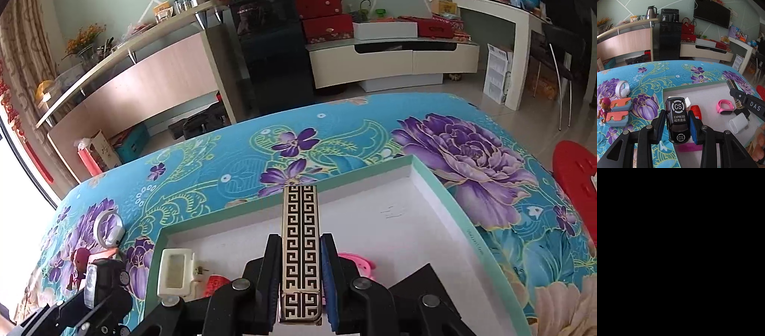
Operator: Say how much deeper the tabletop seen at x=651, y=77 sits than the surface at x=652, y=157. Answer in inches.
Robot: 7 inches
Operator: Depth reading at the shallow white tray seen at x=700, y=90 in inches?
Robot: 10 inches
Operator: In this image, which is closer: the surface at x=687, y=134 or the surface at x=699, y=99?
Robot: the surface at x=687, y=134
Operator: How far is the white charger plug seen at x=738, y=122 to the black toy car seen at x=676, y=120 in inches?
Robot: 7 inches
